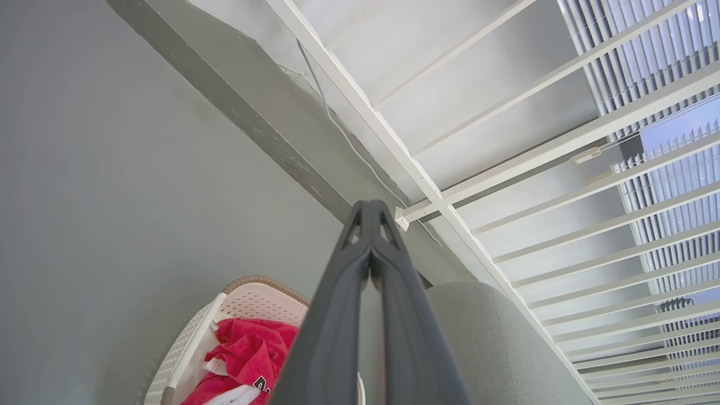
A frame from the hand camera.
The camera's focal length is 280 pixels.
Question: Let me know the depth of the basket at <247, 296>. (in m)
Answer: 0.43 m

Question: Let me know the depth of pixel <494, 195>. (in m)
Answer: 1.08 m

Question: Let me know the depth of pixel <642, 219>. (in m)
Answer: 0.92 m

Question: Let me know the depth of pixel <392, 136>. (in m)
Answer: 0.79 m

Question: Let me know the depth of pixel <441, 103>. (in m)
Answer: 0.95 m

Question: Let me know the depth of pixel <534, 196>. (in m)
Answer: 1.05 m

